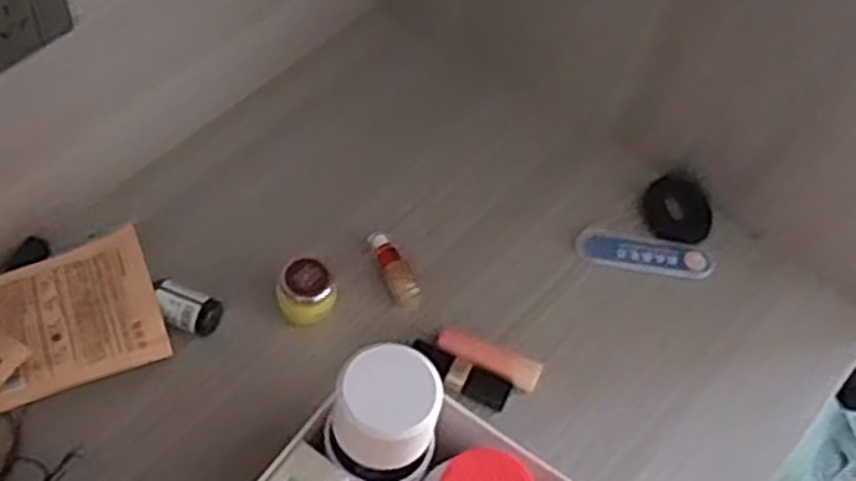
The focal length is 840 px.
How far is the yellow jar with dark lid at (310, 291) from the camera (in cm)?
59.6
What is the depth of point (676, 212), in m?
0.65
